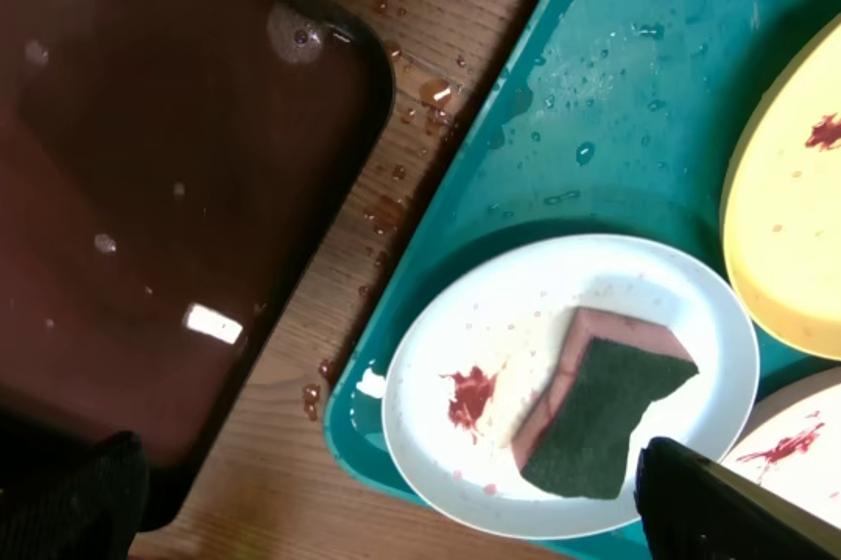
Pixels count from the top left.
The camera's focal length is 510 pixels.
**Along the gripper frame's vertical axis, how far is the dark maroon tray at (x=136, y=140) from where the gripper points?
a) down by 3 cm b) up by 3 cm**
b

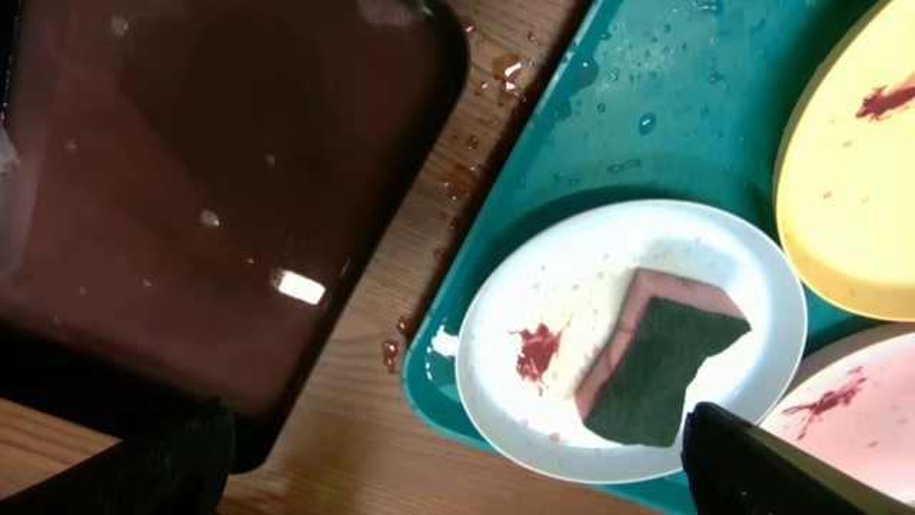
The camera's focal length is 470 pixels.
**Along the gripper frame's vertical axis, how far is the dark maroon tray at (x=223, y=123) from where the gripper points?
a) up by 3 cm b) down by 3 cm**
a

